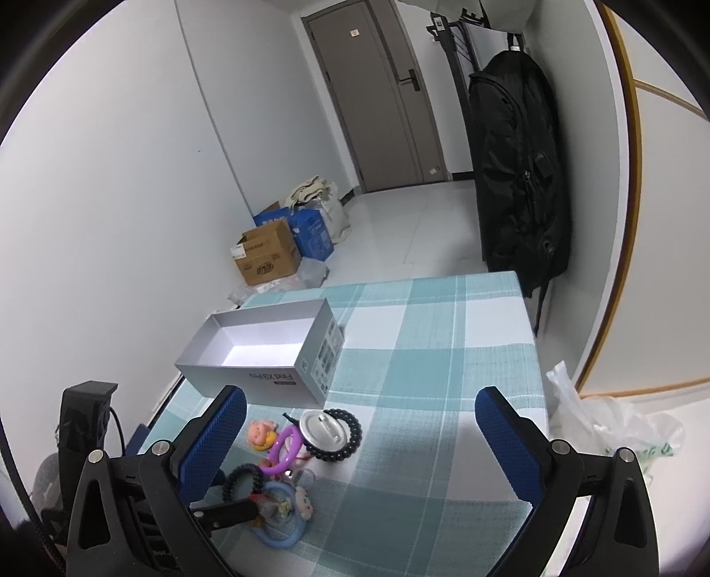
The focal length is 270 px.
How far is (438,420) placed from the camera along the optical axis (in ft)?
0.659

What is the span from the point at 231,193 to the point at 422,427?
4.519 feet

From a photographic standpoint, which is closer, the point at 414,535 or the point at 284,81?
the point at 414,535

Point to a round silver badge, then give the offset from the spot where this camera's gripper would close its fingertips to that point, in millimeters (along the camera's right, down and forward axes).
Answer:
[321, 427], offset (-34, 59, 75)

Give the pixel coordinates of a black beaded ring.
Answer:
[356, 432]

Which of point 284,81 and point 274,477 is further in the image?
point 284,81

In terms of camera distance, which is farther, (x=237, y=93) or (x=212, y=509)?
(x=237, y=93)

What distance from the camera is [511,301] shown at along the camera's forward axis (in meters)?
0.278

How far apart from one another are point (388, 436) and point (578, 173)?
43.5cm

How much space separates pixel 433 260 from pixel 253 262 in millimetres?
815

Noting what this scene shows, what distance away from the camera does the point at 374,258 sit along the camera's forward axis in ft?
4.508

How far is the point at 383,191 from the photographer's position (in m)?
2.357

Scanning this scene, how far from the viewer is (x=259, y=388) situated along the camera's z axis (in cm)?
24.2

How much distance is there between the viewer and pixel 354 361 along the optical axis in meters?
0.284

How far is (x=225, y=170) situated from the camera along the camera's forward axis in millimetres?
1121

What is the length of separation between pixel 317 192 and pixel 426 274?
76.7cm

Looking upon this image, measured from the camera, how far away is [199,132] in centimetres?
92.0

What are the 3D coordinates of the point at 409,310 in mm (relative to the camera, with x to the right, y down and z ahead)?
(56, 2, 324)

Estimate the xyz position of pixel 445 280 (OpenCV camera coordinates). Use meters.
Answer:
(0.110, -0.037, 0.349)
